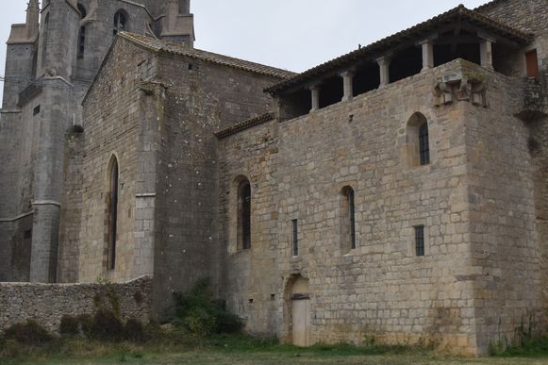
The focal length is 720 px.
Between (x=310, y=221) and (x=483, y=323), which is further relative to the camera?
(x=310, y=221)

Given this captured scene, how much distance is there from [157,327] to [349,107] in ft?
29.4

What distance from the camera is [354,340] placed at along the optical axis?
1875 centimetres

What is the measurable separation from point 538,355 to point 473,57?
8.23 metres

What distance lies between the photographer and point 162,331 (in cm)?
2213

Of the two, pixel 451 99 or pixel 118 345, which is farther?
pixel 118 345

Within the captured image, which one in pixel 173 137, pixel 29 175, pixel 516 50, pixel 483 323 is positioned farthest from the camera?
pixel 29 175

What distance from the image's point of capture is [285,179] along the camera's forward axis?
864 inches

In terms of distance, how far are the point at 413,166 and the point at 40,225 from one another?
25890 millimetres

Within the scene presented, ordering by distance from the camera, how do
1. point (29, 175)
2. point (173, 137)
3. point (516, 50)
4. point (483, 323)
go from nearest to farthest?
point (483, 323), point (516, 50), point (173, 137), point (29, 175)

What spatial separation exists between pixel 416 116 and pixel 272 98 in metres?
8.15

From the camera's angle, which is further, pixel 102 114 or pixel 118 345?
pixel 102 114

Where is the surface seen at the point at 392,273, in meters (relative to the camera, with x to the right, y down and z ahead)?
(2.98, 2.29, 17.85)

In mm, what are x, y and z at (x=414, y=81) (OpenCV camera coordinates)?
(3564, -2562, 17895)

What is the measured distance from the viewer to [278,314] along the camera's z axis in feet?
71.9

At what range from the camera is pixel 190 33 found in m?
50.0

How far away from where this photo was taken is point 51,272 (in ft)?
126

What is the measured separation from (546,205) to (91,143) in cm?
1816

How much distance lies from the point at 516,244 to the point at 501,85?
4.07m

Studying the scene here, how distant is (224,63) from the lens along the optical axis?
2627 centimetres

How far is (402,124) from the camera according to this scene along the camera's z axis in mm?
18108

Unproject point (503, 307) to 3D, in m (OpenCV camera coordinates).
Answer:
(5.37, 2.94, 16.46)

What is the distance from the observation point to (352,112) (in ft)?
64.7
